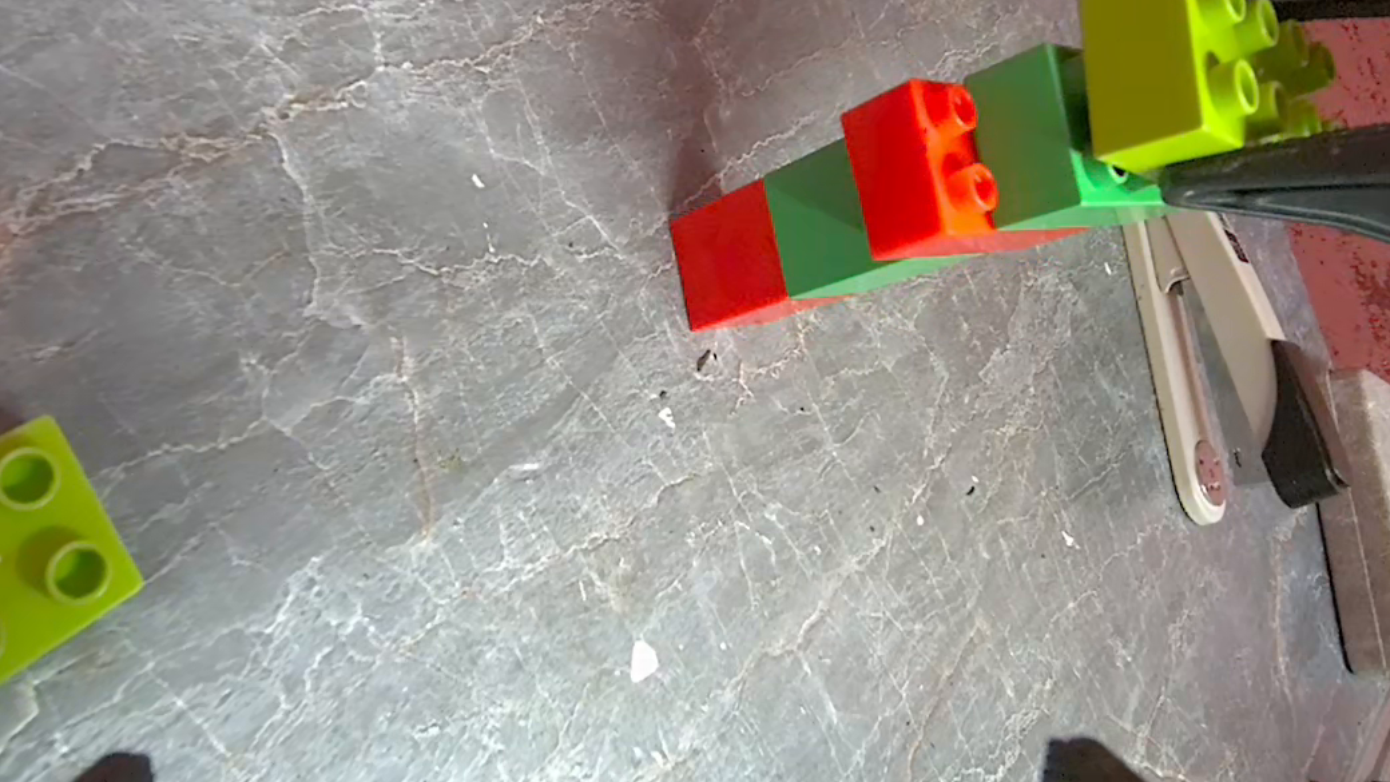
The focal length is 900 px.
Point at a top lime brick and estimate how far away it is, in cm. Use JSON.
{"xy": [1202, 78], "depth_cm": 15.8}
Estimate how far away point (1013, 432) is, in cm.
35.3
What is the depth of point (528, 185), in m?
0.24
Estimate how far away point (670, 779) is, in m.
0.23
